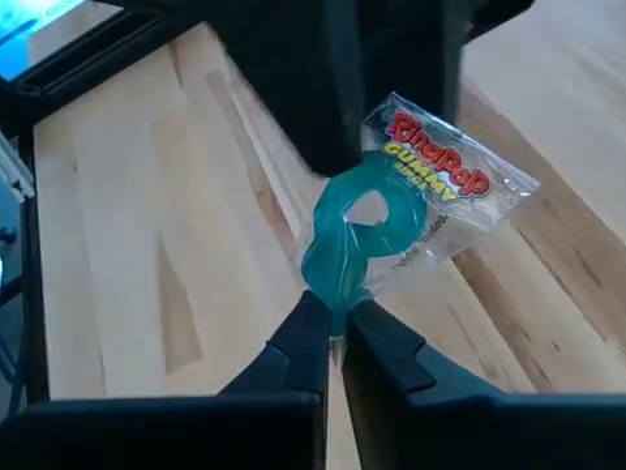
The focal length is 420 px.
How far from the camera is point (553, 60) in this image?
0.315m

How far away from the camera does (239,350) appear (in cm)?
29.3

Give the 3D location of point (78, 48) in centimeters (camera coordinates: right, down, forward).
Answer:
(-27.4, -21.7, 48.2)

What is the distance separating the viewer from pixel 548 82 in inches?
12.17

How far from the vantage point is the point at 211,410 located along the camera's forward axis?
0.113 feet

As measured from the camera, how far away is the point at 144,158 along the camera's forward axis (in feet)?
1.321

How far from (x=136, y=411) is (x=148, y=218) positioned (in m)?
0.361

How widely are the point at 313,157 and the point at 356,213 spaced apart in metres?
0.020

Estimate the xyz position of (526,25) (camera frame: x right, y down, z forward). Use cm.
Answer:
(16.7, -16.4, 33.5)

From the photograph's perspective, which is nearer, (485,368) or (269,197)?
(485,368)

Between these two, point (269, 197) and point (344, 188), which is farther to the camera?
point (269, 197)

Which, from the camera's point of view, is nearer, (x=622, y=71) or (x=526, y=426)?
(x=526, y=426)

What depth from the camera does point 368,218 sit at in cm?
9.9

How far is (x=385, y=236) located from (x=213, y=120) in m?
0.335

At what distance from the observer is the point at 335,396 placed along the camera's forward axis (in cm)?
26.3

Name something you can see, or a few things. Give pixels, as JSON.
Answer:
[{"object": "teal gummy ring", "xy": [376, 214]}]

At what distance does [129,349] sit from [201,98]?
242mm

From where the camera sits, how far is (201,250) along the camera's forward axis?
338 millimetres
